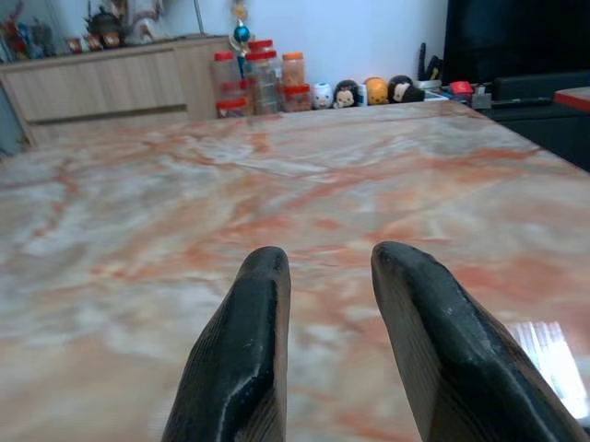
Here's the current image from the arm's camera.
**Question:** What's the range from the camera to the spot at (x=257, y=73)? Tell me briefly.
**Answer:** Estimated at 1.402 m.

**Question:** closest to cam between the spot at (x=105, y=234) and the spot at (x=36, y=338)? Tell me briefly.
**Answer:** The spot at (x=36, y=338).

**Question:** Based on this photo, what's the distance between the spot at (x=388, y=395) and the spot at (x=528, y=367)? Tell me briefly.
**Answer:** Estimated: 0.139 m.

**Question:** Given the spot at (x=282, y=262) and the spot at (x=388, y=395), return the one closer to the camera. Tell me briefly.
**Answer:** Looks like the spot at (x=282, y=262).

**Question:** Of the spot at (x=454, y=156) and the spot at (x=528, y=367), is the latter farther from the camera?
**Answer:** no

